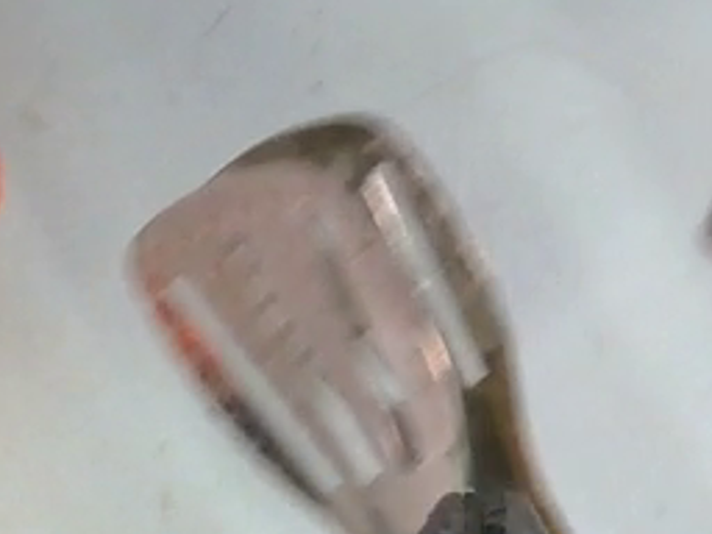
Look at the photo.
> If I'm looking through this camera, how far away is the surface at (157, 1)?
roughly 15.6 in
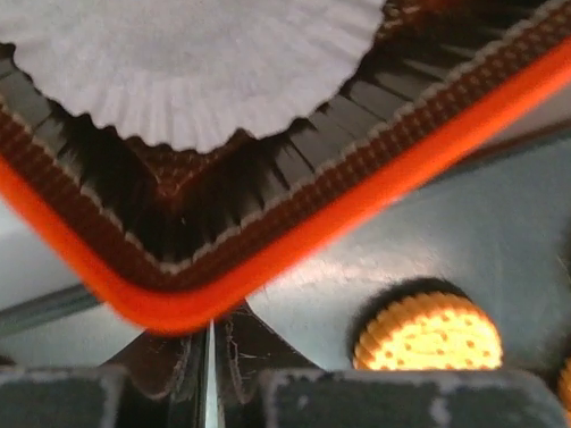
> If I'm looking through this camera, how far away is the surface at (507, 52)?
roughly 3.7 in
